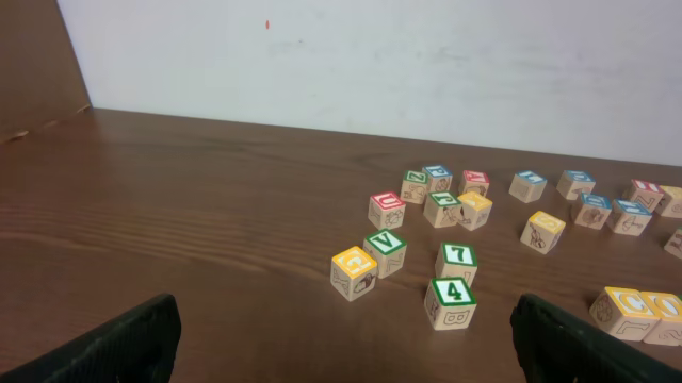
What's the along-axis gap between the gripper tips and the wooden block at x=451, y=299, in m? around 0.138 m
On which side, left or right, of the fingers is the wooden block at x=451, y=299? right
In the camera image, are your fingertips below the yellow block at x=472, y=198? yes
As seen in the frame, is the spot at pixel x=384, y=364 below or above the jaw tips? below
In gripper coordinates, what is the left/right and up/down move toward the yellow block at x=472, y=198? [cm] 15.0 cm to the right / 11.1 cm down
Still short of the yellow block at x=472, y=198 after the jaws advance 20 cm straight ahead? yes
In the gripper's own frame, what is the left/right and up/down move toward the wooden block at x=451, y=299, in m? 0.086 m to the right / 0.125 m down
